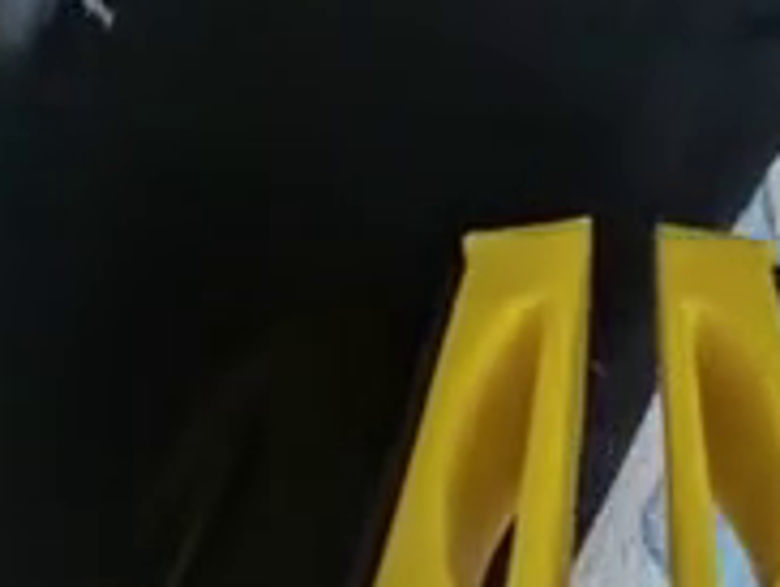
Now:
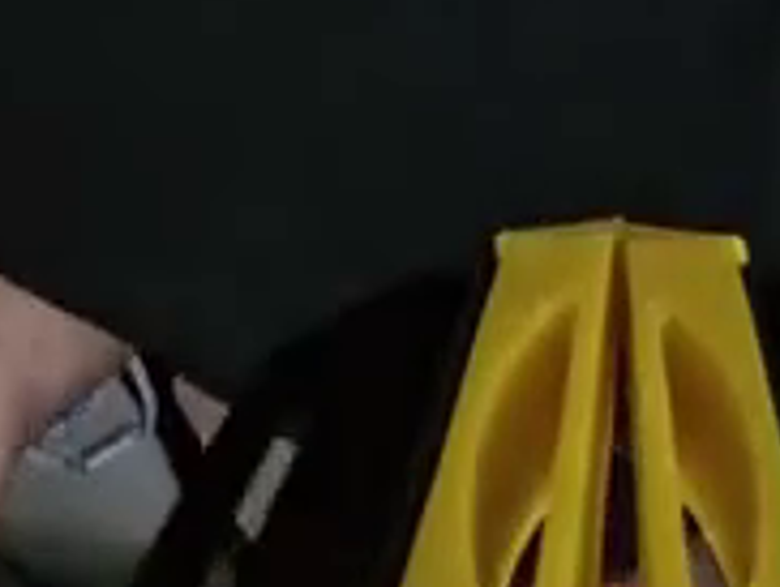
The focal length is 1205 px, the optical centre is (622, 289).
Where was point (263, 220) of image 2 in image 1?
out of view
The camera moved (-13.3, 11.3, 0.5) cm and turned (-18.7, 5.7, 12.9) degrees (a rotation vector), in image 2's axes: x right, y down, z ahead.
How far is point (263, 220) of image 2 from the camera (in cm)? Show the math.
Same point in image 1: out of view, so can't triangulate
Estimated depth ≈ 38.0 cm
